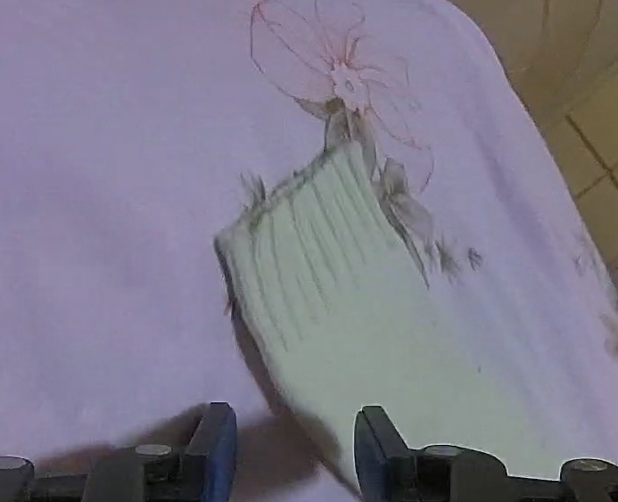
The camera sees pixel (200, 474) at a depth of 0.10 m.
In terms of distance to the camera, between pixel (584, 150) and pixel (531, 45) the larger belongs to pixel (584, 150).
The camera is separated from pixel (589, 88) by 2.18 m.
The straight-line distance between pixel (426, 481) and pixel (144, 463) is 0.05 m.
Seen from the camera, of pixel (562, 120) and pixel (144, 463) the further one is pixel (562, 120).
